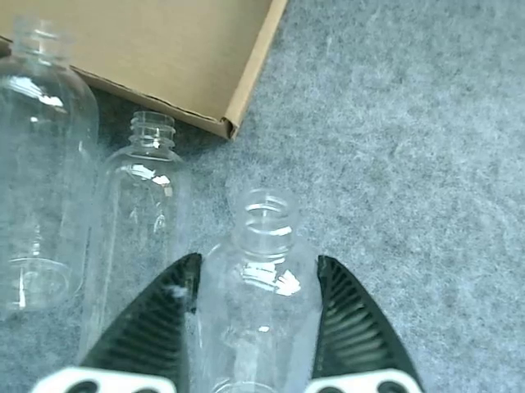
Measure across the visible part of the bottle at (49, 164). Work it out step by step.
Actual size ≈ 13.8 cm
Opposite edges: (49, 22), (49, 306)
Size in pixels = 306 - 22 = 284 px
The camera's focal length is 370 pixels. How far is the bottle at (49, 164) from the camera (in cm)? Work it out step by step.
Distance from the camera = focal length * actual size / size in pixels = 370 * 13.8 / 284 = 18.0 cm
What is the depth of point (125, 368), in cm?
7.7
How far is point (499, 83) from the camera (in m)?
0.201
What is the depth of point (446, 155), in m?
0.198
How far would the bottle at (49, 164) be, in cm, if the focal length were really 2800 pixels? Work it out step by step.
Distance from the camera = focal length * actual size / size in pixels = 2800 * 13.8 / 284 = 136.1 cm
